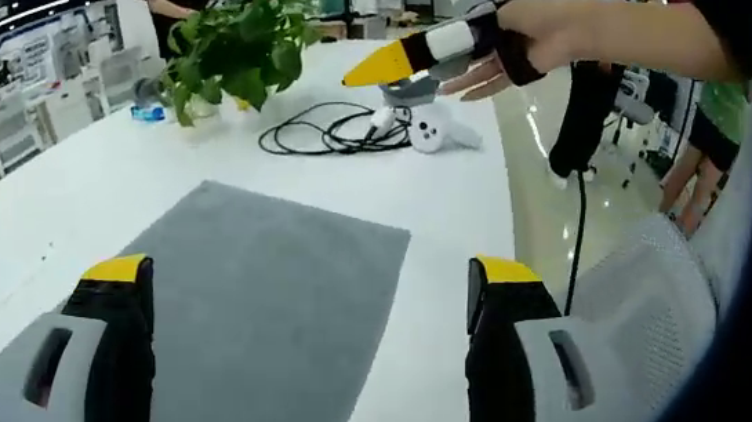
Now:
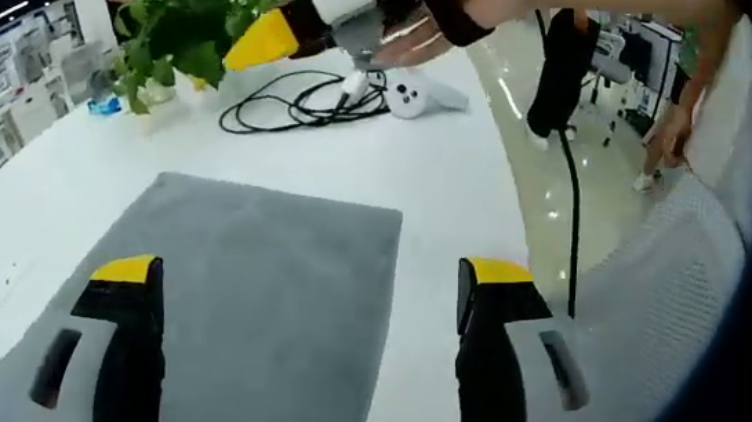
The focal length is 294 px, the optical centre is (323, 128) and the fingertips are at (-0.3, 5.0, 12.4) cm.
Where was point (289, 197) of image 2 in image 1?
[315, 212]
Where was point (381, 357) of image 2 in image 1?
[373, 358]
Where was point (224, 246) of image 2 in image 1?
[251, 249]
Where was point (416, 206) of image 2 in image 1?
[425, 228]
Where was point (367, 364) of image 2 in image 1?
[360, 363]
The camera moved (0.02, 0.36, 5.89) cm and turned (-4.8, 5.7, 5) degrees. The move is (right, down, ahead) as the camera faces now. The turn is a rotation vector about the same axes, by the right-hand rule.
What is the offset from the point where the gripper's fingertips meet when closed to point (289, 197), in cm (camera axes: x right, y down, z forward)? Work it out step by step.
Same point in image 1: (315, 212)
Lens distortion: small
Without the rotation = (315, 212) rotated by (4.8, -5.7, -5) degrees = (292, 188)
Shift in y = 188 - 197 = -9 px, too small to triangulate
Depth by eye ~ 32.9 cm
Right of the camera ~ -3.9 cm
Down from the camera ~ 7.9 cm
From the fingertips = (right, down, depth) - fingertips = (-3.9, 7.9, 32.9) - (-0.3, 5.0, 12.4) = (-3.6, 2.9, 20.5) cm
Would closing now pinch that exact spot? no
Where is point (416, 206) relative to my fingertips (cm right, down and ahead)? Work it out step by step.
Same point in image 1: (425, 228)
Lens distortion: too large to triangulate
Depth by eye ~ 29.5 cm
Right of the camera ~ 10.0 cm
Down from the camera ~ 8.3 cm
From the fingertips = (right, down, depth) - fingertips = (10.0, 8.3, 29.5) - (-0.3, 5.0, 12.4) = (10.3, 3.3, 17.1) cm
Would closing now pinch that exact spot? no
